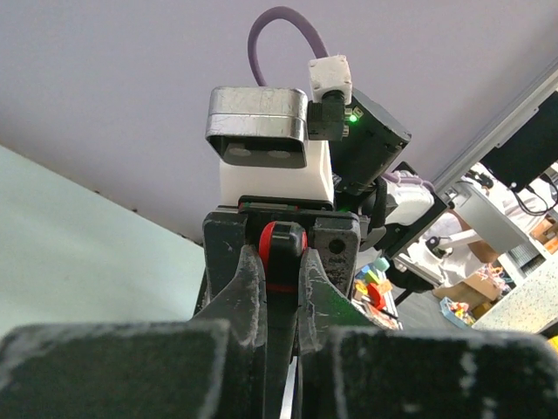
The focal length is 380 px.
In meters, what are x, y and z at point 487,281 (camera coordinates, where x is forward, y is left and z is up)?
(3.652, -2.087, -0.717)

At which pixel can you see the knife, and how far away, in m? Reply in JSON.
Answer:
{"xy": [282, 249], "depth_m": 0.132}

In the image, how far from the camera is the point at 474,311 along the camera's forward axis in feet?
12.314

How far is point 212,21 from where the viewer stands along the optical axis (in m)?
0.627

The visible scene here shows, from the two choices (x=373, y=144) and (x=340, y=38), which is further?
(x=340, y=38)

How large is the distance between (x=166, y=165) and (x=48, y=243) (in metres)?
0.262

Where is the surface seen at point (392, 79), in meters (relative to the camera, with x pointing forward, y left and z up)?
(0.678, -0.209, 0.237)

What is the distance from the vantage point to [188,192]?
81.1cm

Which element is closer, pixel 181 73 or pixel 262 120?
pixel 262 120

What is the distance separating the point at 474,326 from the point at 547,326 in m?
0.917

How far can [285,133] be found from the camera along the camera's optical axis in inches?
5.96

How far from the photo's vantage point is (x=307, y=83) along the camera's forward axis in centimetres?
68.5

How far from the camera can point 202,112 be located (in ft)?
2.339

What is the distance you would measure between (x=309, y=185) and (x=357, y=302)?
2.890 ft

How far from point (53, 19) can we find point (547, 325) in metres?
4.698

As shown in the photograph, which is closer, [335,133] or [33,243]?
[335,133]

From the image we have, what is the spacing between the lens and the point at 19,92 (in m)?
0.693

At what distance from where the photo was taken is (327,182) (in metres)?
0.189
